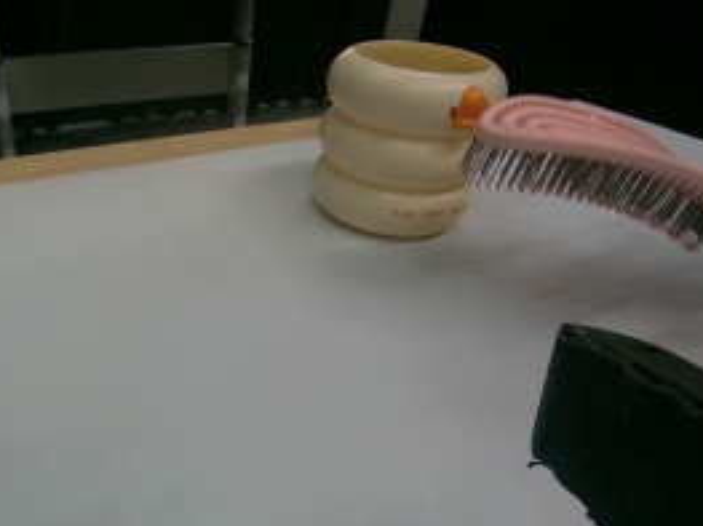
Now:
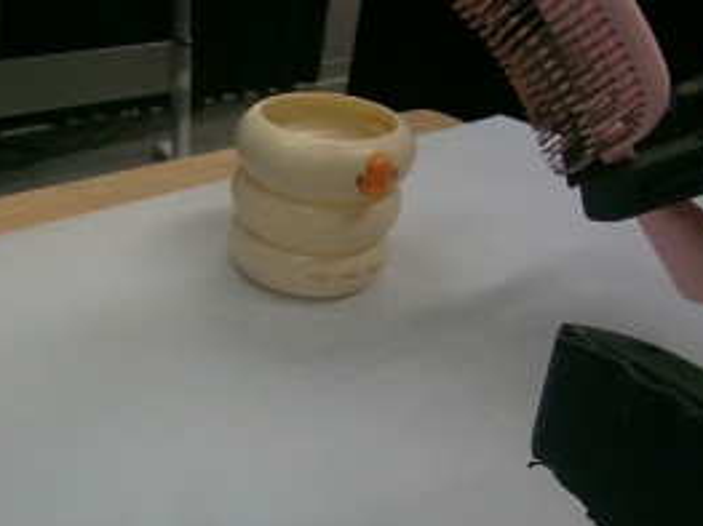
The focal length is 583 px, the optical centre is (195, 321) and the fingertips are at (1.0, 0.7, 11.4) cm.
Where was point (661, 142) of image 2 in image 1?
out of view
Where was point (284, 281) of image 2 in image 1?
[367, 218]
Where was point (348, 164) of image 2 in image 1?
[443, 96]
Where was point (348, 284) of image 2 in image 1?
[431, 223]
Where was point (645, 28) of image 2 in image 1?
out of view
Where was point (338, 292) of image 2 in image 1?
[419, 232]
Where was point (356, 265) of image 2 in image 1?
[440, 205]
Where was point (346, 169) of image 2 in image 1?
[440, 101]
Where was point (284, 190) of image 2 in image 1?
[376, 124]
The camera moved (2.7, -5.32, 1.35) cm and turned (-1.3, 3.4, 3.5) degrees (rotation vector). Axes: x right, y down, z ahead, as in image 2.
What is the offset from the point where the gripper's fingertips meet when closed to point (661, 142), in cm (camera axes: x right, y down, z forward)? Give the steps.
Same point in image 1: out of view, so can't triangulate
Depth ≈ 22.5 cm
Right of the camera ≈ 18.2 cm
Down from the camera ≈ -7.0 cm
Offset = (right, down, depth) - fingertips = (18.2, -7.0, 22.5) - (1.0, 0.7, 11.4) = (17.2, -7.7, 11.1) cm
Between the fingers? no
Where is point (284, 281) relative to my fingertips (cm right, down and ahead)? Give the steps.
Same point in image 1: (367, 218)
Lens distortion: small
Without the rotation = (367, 218) rotated by (1.3, -3.4, -3.5) degrees = (324, 197)
Parallax in y = 197 - 281 = -84 px
Pixels from centre = 197 - 321 = -124 px
Depth = (focal length × move down - pixels from centre × move ahead) / parallax = (583 × (-5.32) - (-124) × 1.35) / (-84) = (-3101.56 - (-167.4)) / (-84) = -2934.16 / (-84) = 34.9 cm
Right of the camera = (x - centre x) × depth / focal length = (284 - 195) × 34.9 / 583 = 5.3 cm
Down from the camera = (y - centre y) × depth / focal length = (281 - 321) × 34.9 / 583 = -2.4 cm
Offset = (right, down, depth) - fingertips = (5.3, -2.4, 34.9) - (1.0, 0.7, 11.4) = (4.3, -3.1, 23.5) cm
Between the fingers? no
